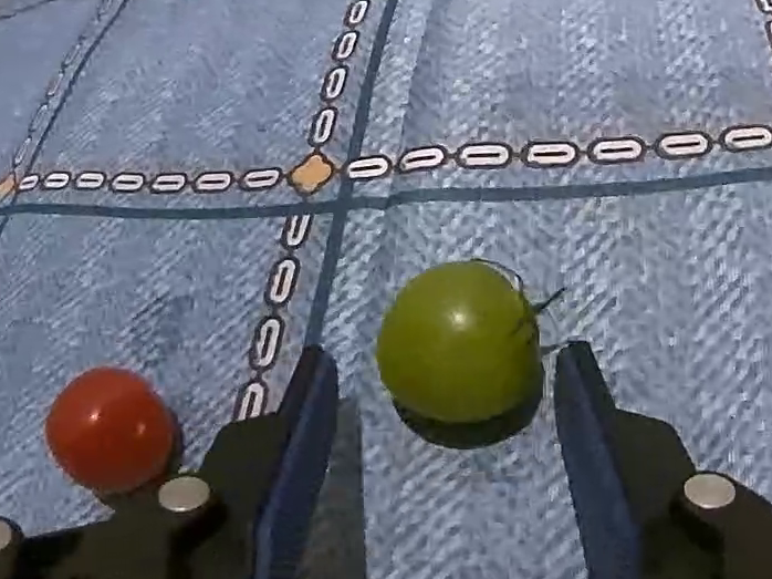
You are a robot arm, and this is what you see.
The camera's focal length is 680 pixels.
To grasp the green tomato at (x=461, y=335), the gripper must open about 2.8 cm.
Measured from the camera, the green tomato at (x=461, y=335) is 11.0 cm away.
